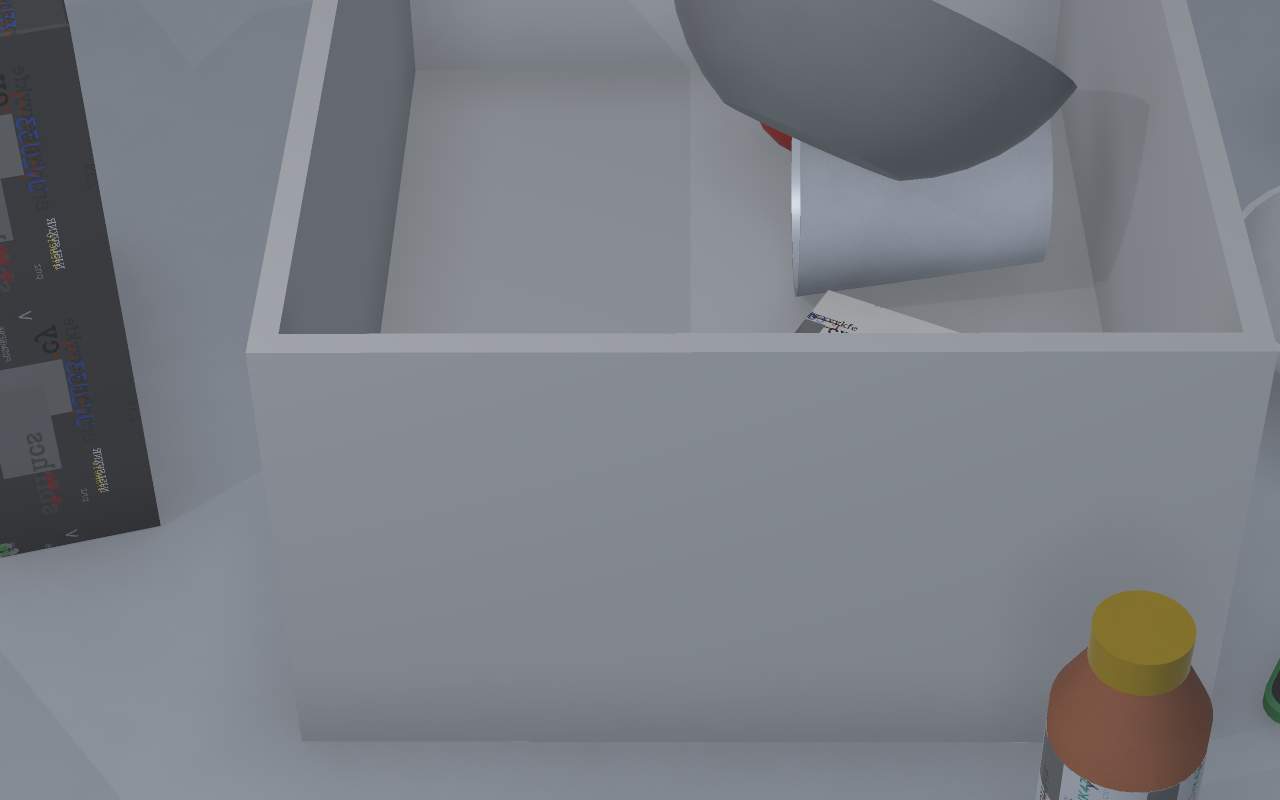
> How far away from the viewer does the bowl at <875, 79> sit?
34.6 in.
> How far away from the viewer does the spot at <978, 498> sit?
31.8 in.
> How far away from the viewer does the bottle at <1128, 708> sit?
30.2 in.
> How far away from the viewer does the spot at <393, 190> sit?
42.8 in.
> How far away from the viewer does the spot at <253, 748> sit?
34.8 in.
